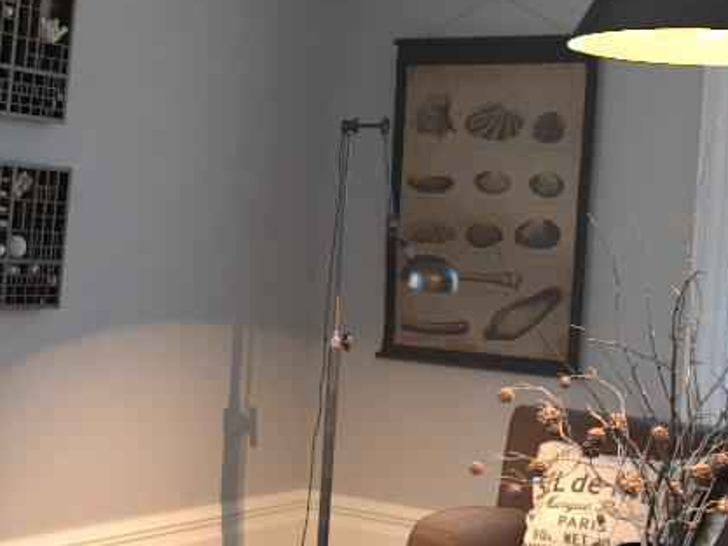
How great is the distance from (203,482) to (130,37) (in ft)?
4.99

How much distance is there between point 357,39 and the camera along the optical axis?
565 centimetres

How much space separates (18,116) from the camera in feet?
14.0

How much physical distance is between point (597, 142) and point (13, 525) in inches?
88.5

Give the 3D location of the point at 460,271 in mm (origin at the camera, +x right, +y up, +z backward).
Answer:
(329, 6, -5369)

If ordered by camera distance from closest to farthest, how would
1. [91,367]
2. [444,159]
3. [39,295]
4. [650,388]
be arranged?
[39,295] < [91,367] < [650,388] < [444,159]

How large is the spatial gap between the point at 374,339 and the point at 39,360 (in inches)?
58.0

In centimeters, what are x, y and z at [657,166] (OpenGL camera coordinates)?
(94, 34, -505)

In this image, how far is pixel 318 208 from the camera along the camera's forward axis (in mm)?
5716

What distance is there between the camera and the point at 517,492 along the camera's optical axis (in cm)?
281

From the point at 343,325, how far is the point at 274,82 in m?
0.92

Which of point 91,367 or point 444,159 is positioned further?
point 444,159

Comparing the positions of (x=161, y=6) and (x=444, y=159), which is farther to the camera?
(x=444, y=159)

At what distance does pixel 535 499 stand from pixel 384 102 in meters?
1.76

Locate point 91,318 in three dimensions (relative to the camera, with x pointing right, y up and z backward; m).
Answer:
(-0.83, -0.14, -4.68)

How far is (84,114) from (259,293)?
3.60 ft

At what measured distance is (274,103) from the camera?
544 centimetres

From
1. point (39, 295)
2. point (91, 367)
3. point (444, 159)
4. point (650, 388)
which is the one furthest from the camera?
point (444, 159)

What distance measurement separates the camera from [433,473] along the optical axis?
215 inches

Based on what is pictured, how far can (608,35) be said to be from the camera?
2.96 metres

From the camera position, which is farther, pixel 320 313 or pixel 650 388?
pixel 320 313

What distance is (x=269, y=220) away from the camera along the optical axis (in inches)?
215

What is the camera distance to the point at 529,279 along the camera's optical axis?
523 centimetres
